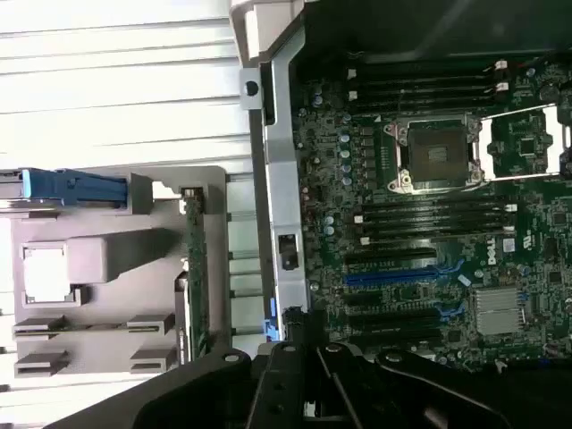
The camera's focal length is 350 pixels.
Of point (14, 147) and the tray at (108, 259), which has the smaller depth? Answer: the tray at (108, 259)
Can you tell how far point (255, 230) is from the camera? Answer: 36.3 cm
between point (548, 356) and the gpu at (195, 269) which is further from camera Answer: point (548, 356)
How far is the socket at (438, 152) from where the picture was taken? Answer: 34.3 cm
What's the range from the camera to point (39, 37)? Answer: 35.7 cm
Estimate depth: point (551, 323). Answer: 35.2 cm
Estimate how far from the lens point (428, 131) is. Answer: 34.3 cm
